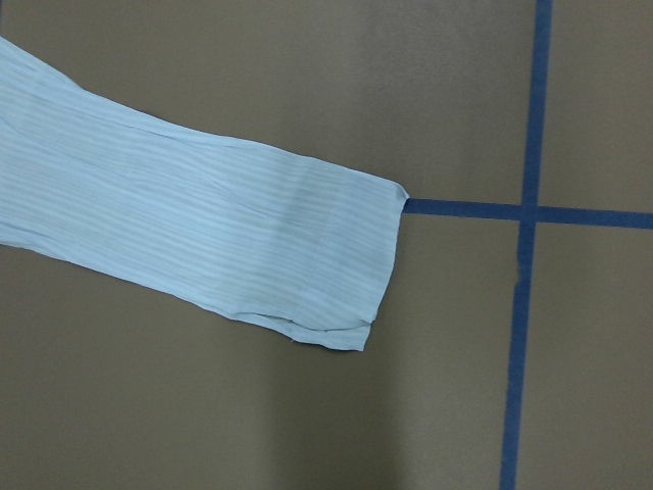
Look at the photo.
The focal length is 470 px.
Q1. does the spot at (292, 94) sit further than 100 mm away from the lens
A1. Yes.

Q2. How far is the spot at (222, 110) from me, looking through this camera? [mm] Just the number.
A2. 335

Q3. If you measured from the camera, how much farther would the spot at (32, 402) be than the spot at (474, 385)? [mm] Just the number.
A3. 48

